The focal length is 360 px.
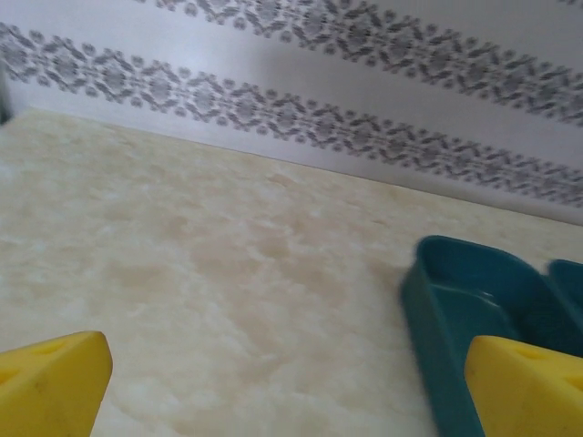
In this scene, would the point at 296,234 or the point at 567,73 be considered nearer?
the point at 296,234

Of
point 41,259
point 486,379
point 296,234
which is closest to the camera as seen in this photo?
point 486,379

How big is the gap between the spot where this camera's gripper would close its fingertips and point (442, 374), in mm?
248

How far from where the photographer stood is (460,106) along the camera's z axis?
524 mm

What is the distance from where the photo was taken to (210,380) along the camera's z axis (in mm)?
278

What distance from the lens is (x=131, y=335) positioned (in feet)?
0.945

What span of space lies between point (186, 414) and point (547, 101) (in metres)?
0.619

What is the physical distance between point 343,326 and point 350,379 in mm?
54

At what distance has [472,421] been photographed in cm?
24.2

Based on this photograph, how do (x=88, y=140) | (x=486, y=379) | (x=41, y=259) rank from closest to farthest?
(x=486, y=379)
(x=41, y=259)
(x=88, y=140)

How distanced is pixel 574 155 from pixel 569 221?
15.7 cm

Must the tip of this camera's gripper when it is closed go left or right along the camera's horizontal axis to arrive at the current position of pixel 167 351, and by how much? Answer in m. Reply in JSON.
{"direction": "left", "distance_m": 0.095}

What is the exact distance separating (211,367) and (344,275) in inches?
7.21

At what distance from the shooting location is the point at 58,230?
13.69 inches

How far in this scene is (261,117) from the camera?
522 millimetres

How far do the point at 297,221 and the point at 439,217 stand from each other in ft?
0.825

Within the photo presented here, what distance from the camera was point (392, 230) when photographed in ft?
1.639

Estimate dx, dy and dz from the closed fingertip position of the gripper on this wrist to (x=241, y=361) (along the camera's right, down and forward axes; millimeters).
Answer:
(-37, 82, 202)

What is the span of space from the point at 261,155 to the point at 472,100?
12.64 inches

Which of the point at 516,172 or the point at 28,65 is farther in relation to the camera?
the point at 516,172

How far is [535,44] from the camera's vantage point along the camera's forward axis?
1.555 feet

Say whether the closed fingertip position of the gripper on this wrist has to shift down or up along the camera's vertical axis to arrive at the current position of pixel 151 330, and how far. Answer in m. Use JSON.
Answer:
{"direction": "down", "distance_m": 0.056}

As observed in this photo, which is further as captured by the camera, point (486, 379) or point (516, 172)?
point (516, 172)

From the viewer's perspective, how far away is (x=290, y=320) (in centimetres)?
34.1

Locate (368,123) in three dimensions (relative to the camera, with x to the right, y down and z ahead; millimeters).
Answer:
(124, -147, 535)

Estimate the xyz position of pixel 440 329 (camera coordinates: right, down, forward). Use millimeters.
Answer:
(129, 90, 296)

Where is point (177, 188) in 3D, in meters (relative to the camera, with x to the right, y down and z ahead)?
(-0.134, -0.040, 0.445)
